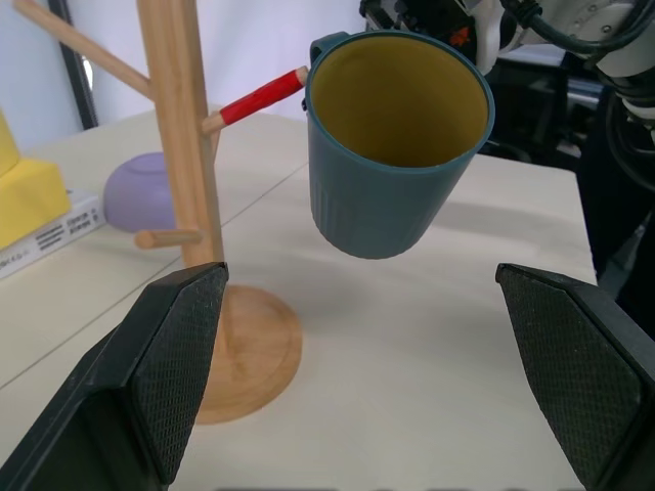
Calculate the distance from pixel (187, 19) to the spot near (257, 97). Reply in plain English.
Roughly 0.044 meters in a straight line.
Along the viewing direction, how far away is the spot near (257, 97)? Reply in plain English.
Roughly 0.197 meters.
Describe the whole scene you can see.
A blue-grey mug with a yellowish inside is held up beside a wooden stand with pegs, one of which has a red covering. The stand has a round base and sits on a pale tabletop, with a purple bowl-like object, something yellow and a white box with dark print behind it. Dark gripper fingers reach in from both sides, and part of a robot arm shows at the upper right.
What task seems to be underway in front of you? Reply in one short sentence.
A mug seems to be being hung on, or taken off, a wooden mug rack.
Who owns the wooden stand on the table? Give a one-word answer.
Unknown
